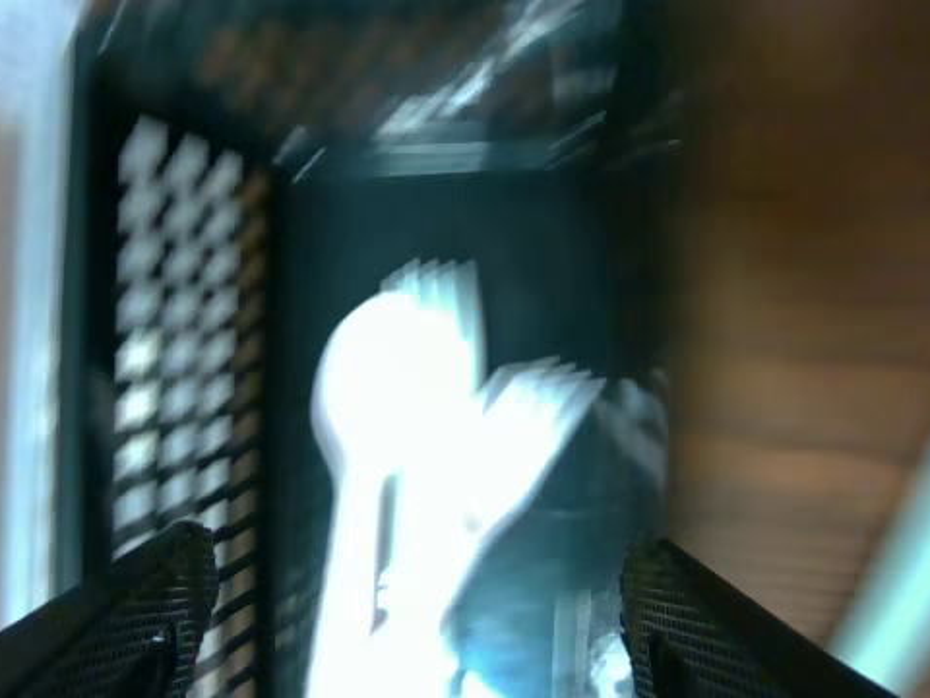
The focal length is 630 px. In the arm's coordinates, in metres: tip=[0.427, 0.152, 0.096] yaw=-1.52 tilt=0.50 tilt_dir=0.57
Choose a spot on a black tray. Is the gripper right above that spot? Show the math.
Black tray: at (179, 349)
Spot straight below the gripper: (504, 460)
Offset right in the picture ≈ -0.079 m
Offset up in the picture ≈ 0.034 m
Picture right, in the arm's axes = (cos(yaw), sin(yaw)) = (cos(-1.52), sin(-1.52)) = (0.051, -0.999)
Picture up, in the arm's axes = (-sin(yaw), cos(yaw)) = (0.999, 0.051)
Move = offset right × picture right + offset up × picture up = -0.079 × (0.051, -0.999) + 0.034 × (0.999, 0.051) = (0.030, 0.081) m
Goal = tip + move = (0.427, 0.152) + (0.030, 0.081) = (0.457, 0.233) m
Distance to move = √(0.030² + 0.081²) = 0.086 m
Lined up (within 0.02 m)? 0.086 ≥ 0.02, so no
